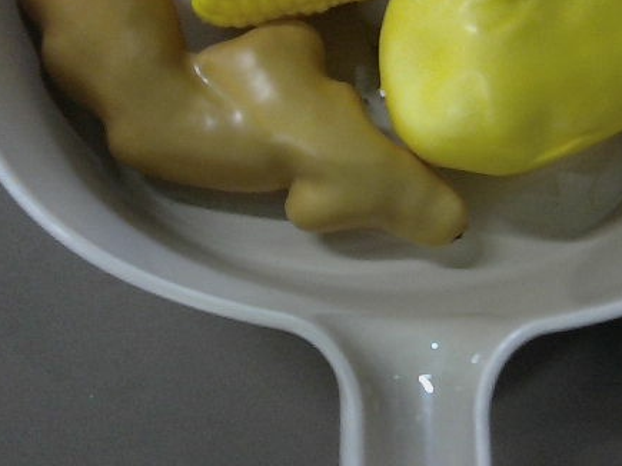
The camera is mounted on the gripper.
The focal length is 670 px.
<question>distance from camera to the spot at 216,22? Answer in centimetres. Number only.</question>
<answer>18</answer>
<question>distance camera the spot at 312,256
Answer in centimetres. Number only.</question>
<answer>19</answer>
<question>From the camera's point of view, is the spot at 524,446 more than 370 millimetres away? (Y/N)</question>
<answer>N</answer>
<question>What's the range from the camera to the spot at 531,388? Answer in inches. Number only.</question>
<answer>8</answer>
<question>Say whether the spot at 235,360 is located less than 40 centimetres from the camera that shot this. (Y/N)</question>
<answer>Y</answer>
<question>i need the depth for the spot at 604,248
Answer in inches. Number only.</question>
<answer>7</answer>
